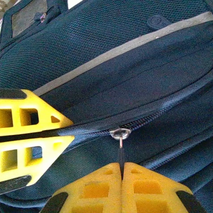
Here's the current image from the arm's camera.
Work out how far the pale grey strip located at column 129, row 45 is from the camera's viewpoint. 13.6 cm
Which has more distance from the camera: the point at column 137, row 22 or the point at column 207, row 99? The point at column 137, row 22
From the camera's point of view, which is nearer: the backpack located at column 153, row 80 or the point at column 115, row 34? The backpack located at column 153, row 80
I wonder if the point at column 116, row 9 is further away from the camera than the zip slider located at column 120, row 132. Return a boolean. True
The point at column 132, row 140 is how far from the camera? 12.6 cm
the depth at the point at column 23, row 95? 10.3 cm
